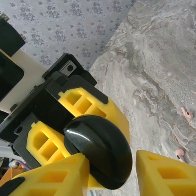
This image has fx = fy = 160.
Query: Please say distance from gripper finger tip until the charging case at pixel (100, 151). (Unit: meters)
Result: 0.017
